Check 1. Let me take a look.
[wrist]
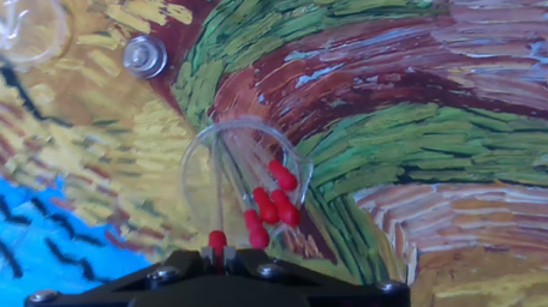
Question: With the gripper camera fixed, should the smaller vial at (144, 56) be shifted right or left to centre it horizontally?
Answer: Right

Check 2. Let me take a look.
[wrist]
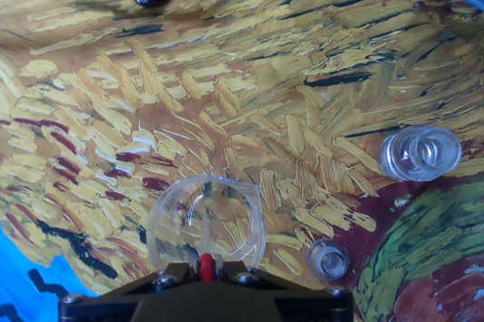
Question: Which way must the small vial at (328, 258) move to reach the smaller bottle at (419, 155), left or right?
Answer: Right

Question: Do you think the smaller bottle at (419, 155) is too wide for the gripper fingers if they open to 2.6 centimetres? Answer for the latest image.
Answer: Yes

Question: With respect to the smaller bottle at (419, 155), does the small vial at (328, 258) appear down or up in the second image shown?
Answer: Down

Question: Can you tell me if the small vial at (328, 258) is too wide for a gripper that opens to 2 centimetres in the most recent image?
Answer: Yes

